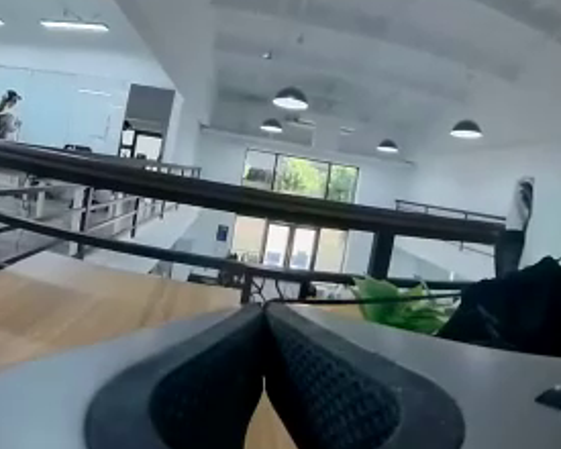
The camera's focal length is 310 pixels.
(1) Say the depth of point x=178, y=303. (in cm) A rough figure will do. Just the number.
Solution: 66
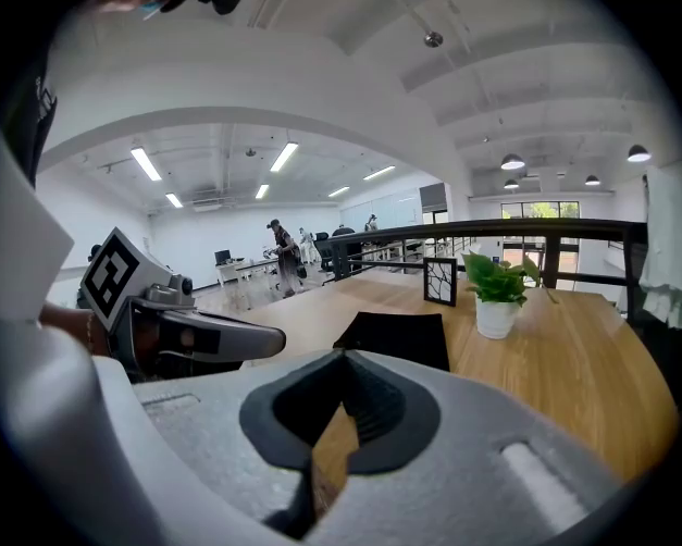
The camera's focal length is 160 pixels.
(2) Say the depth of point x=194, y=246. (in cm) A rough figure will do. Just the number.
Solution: 420
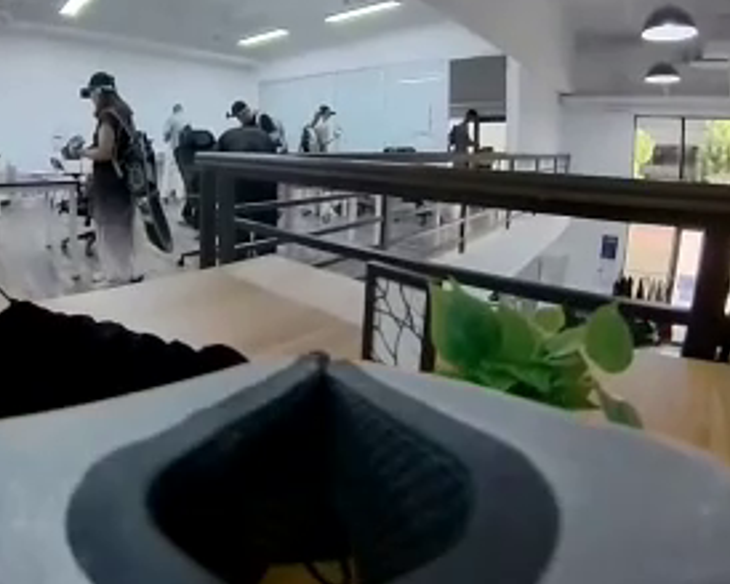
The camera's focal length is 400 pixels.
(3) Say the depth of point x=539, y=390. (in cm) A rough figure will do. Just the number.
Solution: 32
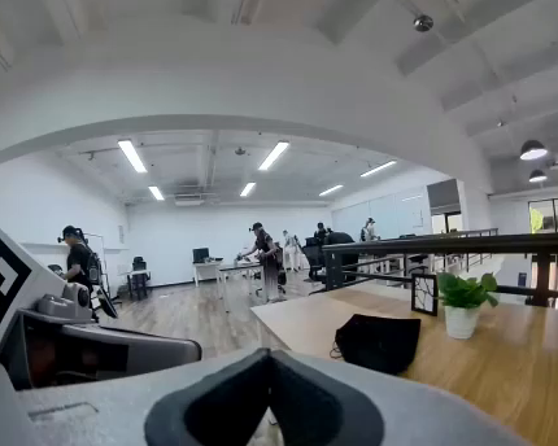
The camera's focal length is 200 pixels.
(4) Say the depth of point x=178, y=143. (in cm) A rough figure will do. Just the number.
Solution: 358
